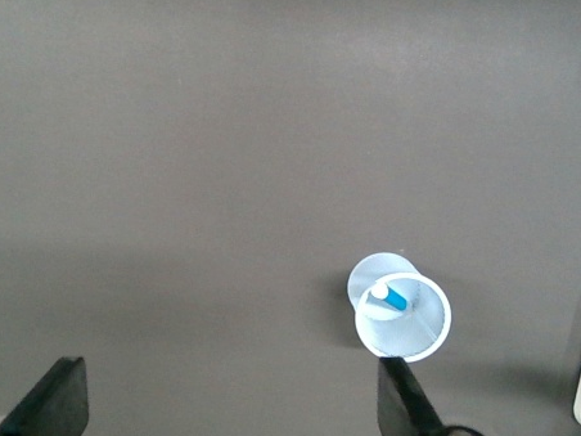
**Question:** the depth at pixel <579, 174>? A rough figure will do.
**Answer:** 562 mm

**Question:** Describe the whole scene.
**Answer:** A pale cup holding a small blue and white object sits on a plain grey-brown surface, right of centre and toward the bottom. Two dark gripper fingers reach in from the bottom edge, and part of a white object with a dark edge shows at the right edge. The rest of the surface is mostly empty.

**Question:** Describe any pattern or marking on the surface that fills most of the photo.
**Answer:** The surface is a plain grey-brown with no bold pattern, only soft shadows and a faint sheen.

**Question:** Find the distance between the pale blue cup at <419, 332> and the camera. A rough figure will do.
**Answer:** 527 mm

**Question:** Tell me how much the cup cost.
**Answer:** The photo gives no indication of the cup's price, so I can't tell how much it cost.

